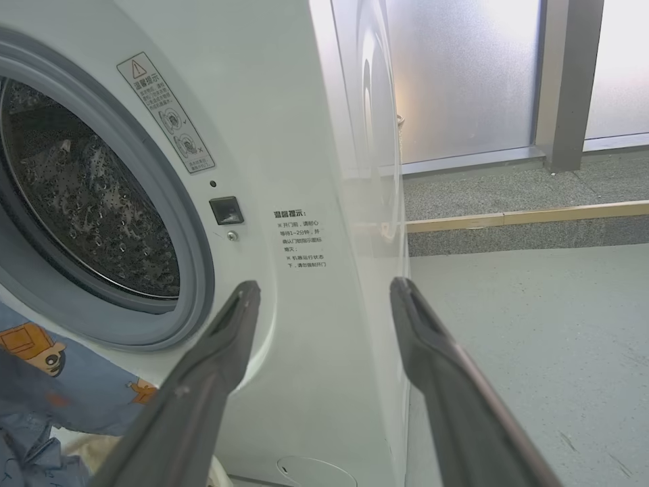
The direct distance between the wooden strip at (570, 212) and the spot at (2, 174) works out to 110.6 centimetres.
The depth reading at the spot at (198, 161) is 24.3 centimetres.
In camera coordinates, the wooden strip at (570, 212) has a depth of 82.8 centimetres.
